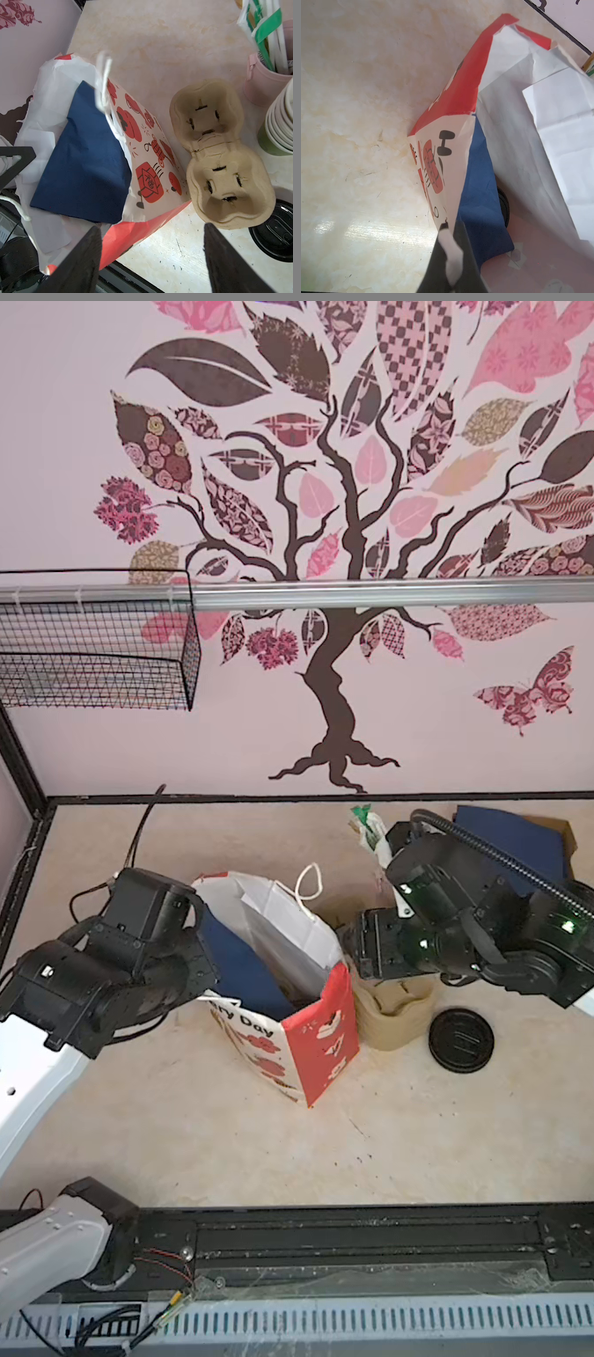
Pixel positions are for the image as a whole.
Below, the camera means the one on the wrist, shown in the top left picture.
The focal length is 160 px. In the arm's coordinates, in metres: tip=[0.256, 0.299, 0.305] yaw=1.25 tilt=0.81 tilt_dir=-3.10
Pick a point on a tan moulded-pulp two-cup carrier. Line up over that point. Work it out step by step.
Tan moulded-pulp two-cup carrier: at (220, 152)
Spot straight below the gripper: (200, 203)
Offset right in the picture ≈ 0.047 m
Offset up in the picture ≈ 0.077 m
Picture right, in the arm's axes = (cos(yaw), sin(yaw)) = (cos(1.25), sin(1.25)) = (0.315, 0.949)
Picture up, in the arm's axes = (-sin(yaw), cos(yaw)) = (-0.949, 0.315)
Move = offset right × picture right + offset up × picture up = 0.047 × (0.315, 0.949) + 0.077 × (-0.949, 0.315) = (-0.058, 0.069) m
New position = tip + move = (0.256, 0.299) + (-0.058, 0.069) = (0.198, 0.368) m
Length of the move = √((-0.058)² + 0.069²) = 0.090 m
Lined up already (within 0.02 m)? 0.090 ≥ 0.02, so no
